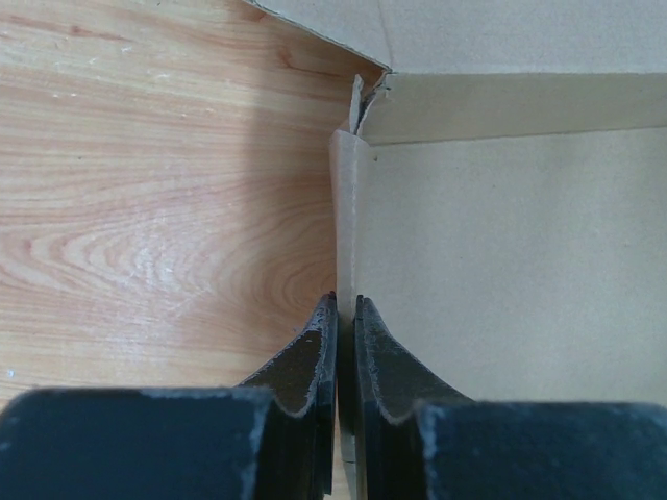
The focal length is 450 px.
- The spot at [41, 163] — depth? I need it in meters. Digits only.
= 0.170
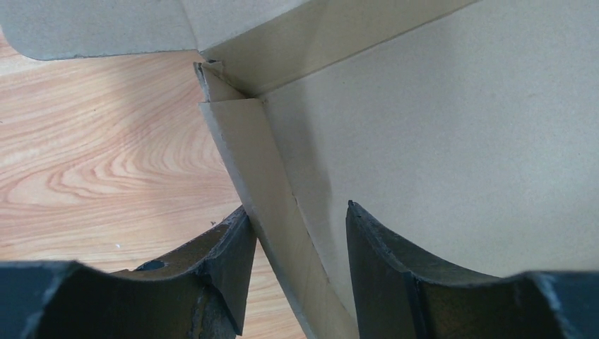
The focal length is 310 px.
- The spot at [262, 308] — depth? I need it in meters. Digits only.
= 0.204
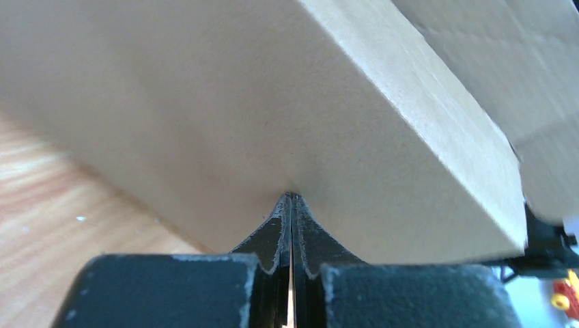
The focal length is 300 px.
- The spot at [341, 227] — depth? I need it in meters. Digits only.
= 0.154
